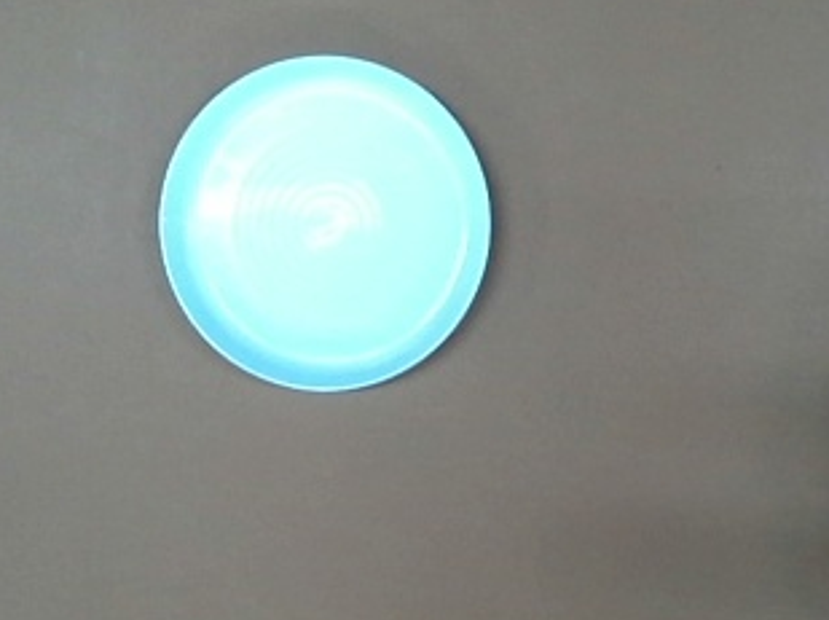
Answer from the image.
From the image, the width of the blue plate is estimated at 18 cm.
